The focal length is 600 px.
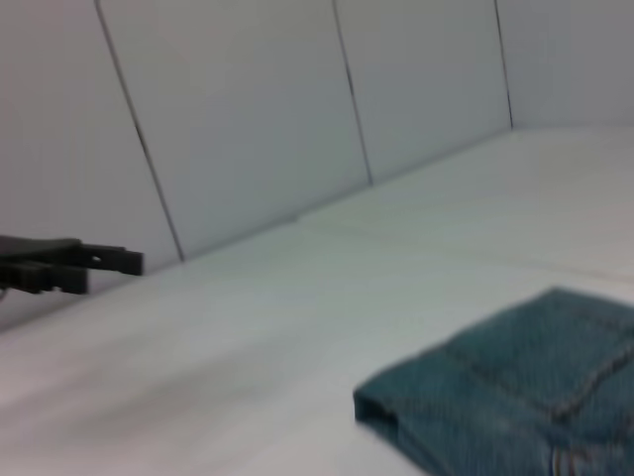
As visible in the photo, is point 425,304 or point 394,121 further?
point 394,121

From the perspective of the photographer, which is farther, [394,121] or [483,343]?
[394,121]

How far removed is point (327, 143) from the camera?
1.046m

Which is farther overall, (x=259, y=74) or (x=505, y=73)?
(x=505, y=73)

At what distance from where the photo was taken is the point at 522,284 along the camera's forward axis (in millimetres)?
574

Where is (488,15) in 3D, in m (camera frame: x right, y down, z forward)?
(0.329, -0.446, 1.203)

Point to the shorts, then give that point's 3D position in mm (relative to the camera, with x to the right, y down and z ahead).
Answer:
[515,397], at (127, 104, 400)

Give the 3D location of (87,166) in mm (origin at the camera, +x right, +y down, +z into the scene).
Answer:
(-328, -103, 843)

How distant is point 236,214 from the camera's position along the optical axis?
974mm

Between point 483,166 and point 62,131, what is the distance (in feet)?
2.244

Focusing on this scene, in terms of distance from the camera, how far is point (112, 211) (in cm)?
87.0

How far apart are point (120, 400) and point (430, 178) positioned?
0.697 meters

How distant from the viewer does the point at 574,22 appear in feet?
3.587

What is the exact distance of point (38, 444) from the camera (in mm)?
499

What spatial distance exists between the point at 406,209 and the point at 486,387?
1.711ft

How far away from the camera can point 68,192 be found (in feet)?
2.743

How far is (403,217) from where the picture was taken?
881 mm

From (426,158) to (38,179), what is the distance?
69.1 centimetres
